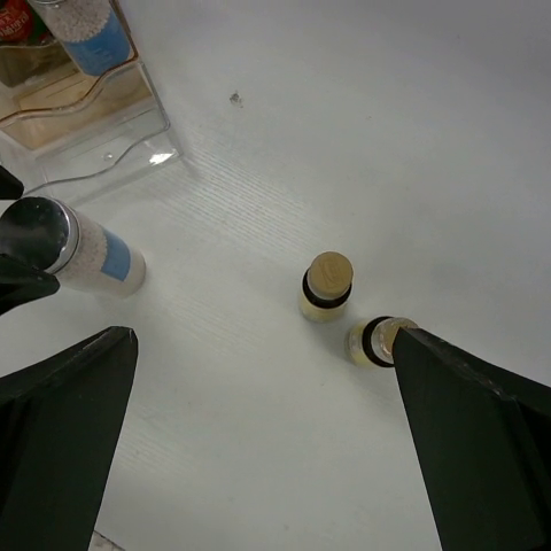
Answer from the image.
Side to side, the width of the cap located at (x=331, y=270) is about 0.028 m.
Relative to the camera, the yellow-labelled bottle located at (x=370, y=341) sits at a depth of 0.309 m.
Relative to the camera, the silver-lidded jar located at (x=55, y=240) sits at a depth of 0.308 m.
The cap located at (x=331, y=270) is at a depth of 0.287 m.
